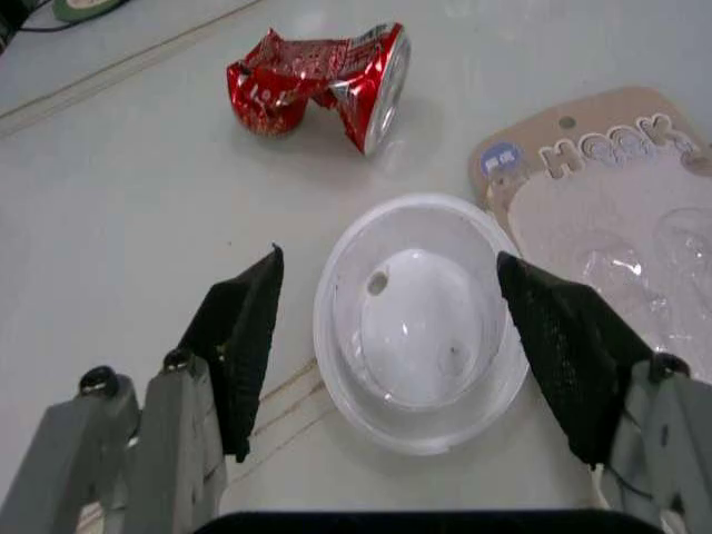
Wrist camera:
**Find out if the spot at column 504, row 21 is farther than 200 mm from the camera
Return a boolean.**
True

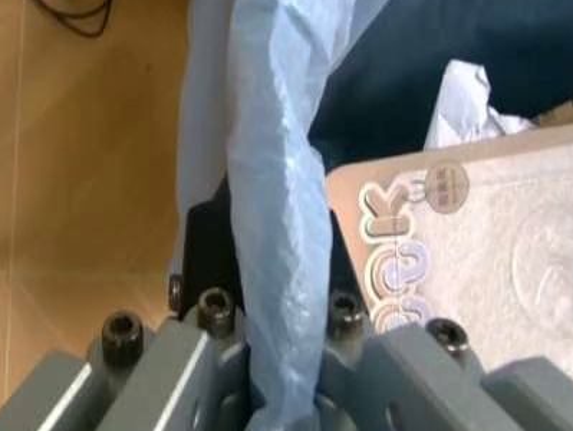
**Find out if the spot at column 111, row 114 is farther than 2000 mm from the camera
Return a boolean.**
False

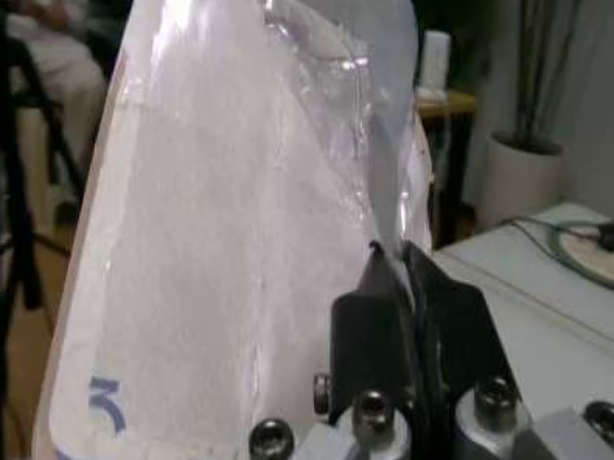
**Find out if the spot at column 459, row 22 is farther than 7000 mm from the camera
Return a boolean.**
False

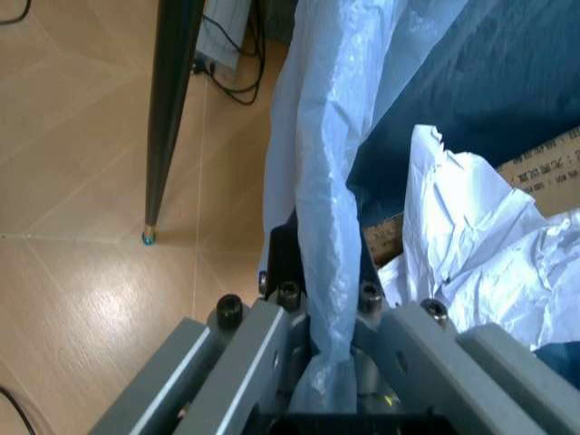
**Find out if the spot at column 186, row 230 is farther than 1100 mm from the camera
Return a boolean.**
False

